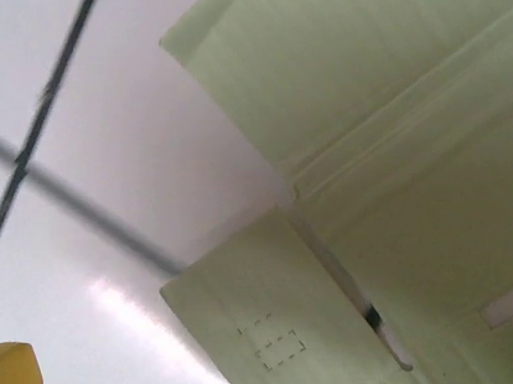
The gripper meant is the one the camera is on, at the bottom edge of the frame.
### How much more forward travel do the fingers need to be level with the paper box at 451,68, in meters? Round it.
0.03 metres.

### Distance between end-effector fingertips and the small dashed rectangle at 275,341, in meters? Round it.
0.02 metres.

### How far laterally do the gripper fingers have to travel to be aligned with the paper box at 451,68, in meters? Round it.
0.04 metres right.

